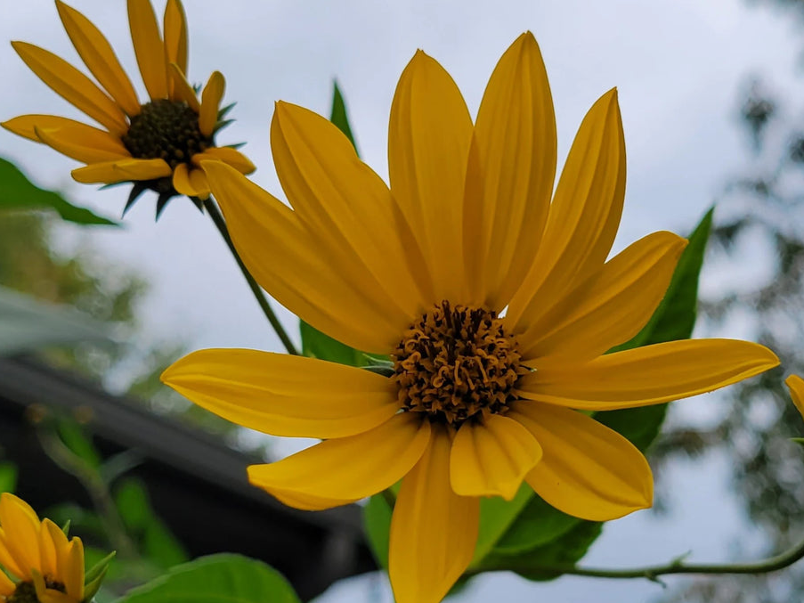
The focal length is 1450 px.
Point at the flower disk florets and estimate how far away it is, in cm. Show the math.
Pixel: (457, 363)
Edge pixels: (393, 371), (520, 357)
Size in the image = √((520 − 393)² + (371 − 357)²) = 128 px
Physical size ≈ 1.7 cm
Depth = focal length × physical size / size in the image = 1450 × 1.7 / 128 = 19.3 cm
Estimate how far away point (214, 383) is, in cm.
17.3
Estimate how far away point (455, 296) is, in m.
0.199
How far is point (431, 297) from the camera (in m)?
0.198
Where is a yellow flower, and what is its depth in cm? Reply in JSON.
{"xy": [457, 316], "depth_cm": 19.9}
